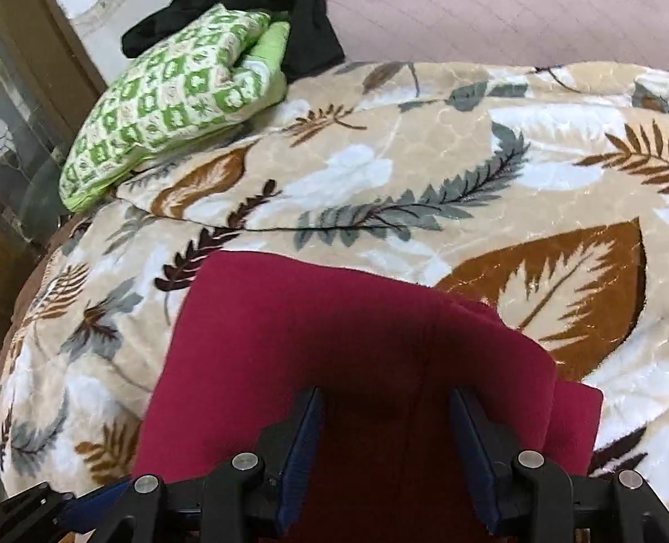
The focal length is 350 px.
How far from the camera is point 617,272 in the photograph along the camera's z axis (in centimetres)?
15.9

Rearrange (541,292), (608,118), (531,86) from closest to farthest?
(541,292), (608,118), (531,86)

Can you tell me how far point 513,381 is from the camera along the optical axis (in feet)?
0.309

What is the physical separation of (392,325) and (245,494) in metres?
0.074

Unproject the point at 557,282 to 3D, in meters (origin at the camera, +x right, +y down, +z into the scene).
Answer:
(0.131, 0.004, 0.173)

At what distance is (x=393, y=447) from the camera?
9.9 cm

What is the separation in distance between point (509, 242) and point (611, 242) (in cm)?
7.4

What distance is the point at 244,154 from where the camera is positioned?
38.2 cm

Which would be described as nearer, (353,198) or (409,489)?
(409,489)

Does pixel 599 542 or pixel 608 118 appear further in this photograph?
pixel 608 118

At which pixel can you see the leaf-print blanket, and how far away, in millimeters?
[574,179], 212 millimeters

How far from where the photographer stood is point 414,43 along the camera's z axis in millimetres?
358

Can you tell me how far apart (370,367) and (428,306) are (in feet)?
0.096

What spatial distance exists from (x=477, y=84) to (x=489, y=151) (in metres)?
0.140

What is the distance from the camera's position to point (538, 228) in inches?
7.87

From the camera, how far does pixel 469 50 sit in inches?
13.08

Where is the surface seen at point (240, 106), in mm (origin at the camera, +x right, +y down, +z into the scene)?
(-124, -211, 395)

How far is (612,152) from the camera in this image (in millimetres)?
211
